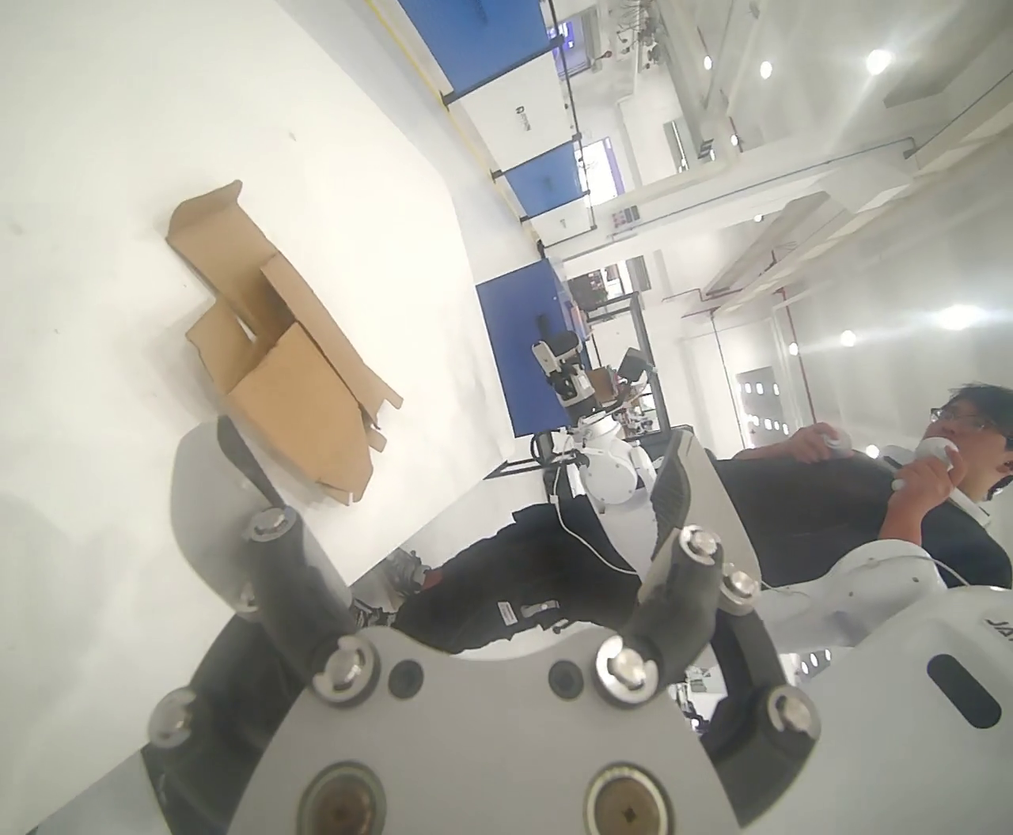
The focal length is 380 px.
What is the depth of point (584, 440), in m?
0.579
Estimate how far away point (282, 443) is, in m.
0.248
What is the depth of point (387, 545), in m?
0.352
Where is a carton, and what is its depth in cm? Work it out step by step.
Location: (286, 356)
Opposite edges: (173, 213), (370, 477)
Size in the image = √((370 − 173)² + (477 − 213)²) = 329 px
True size ≈ 22.7 cm
Depth = focal length × true size ÷ size in the image = 380 × 22.7 ÷ 329 = 26.2 cm
